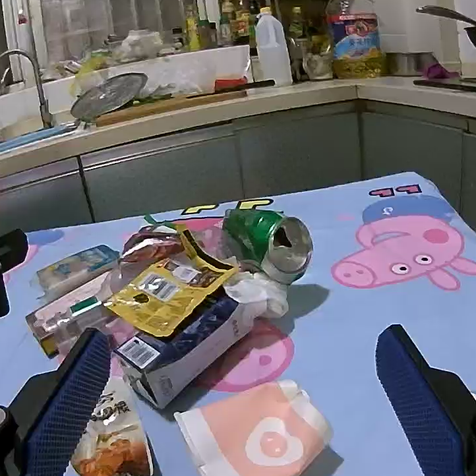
### How long would a straight line from the pink paper cup located at (262,442) to the yellow wrapper located at (165,297) be (centimeters)? No need to be exact.
approx. 16 cm

### farther from camera: the crushed green can located at (267,243) or the white snack pouch located at (109,435)?
the crushed green can

### Distance of the dark blue carton located at (182,350) from the lens (centimeters)? No need to be exact.
approx. 30 cm

### What gripper opening do I need for the crushed green can located at (267,243) (centimeters)? No need to be exact.
approx. 6 cm

